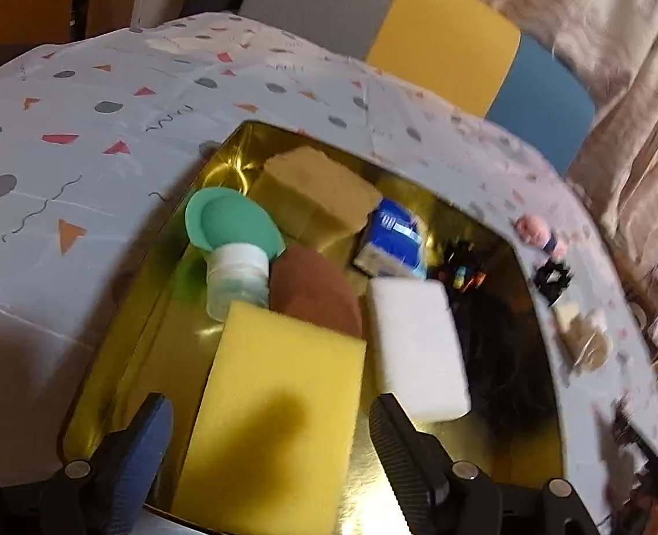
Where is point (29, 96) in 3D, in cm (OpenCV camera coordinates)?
(-32.6, -21.3, 26.6)

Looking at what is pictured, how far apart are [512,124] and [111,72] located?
1029 mm

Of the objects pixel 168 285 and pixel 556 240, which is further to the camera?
pixel 556 240

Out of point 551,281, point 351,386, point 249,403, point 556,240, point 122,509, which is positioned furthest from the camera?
point 556,240

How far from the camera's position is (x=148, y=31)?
51.6 cm

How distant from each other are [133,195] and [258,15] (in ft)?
2.821

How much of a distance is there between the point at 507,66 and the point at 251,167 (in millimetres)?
951

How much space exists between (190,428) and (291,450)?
0.056 metres

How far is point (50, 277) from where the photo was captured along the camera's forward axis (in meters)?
0.166

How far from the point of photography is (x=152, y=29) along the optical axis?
0.541 metres

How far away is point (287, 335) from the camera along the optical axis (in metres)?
0.157

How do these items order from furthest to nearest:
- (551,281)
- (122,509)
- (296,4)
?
(296,4), (551,281), (122,509)

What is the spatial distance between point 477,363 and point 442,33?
94.1cm

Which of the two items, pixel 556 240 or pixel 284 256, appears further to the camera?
pixel 556 240

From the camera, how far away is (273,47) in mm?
574

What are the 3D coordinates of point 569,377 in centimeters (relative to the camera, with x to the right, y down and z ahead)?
(29.6, 11.9, 34.2)

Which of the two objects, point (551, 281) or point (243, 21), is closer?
point (551, 281)

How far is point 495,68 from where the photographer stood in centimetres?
83.6

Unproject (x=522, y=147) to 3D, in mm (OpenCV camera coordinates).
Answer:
(521, -323, 811)

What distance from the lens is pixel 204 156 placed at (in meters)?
0.292

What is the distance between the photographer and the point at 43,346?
0.140 meters

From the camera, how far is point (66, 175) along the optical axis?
0.718 ft

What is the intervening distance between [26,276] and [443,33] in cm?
105.1
